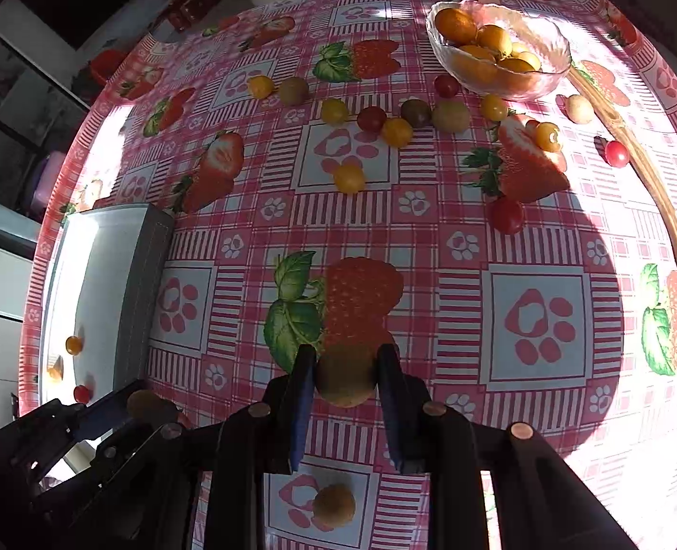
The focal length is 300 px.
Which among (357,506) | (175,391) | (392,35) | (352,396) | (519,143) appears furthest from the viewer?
(392,35)

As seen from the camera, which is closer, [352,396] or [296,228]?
[352,396]

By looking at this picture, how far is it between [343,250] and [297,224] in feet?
0.123

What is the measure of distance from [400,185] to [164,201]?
0.216 metres

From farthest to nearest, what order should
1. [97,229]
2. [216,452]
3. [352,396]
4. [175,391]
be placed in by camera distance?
[97,229], [175,391], [352,396], [216,452]

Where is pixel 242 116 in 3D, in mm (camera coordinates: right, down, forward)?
(-91, -150, 242)

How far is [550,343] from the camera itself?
0.133m

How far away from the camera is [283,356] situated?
173 mm

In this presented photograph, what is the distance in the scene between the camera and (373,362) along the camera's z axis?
0.356 feet

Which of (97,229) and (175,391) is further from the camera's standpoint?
(97,229)

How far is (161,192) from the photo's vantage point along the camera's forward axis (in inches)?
9.78

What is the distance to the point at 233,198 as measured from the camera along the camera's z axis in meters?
0.216

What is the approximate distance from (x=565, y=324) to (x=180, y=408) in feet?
0.870

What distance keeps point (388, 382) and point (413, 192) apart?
12.6 cm

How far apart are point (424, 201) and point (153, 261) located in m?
0.209

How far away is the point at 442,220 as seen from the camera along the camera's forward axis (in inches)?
6.62

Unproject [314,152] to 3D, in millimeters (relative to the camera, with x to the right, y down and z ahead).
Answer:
(-18, -91, 206)

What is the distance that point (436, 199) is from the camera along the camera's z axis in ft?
0.567

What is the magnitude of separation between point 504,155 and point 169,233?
0.267 metres

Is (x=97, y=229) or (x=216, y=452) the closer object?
(x=216, y=452)

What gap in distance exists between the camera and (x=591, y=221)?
0.140 metres

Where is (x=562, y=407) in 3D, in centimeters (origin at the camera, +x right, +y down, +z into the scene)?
(12.8, 7.5, 12.0)

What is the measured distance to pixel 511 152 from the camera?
16.7cm
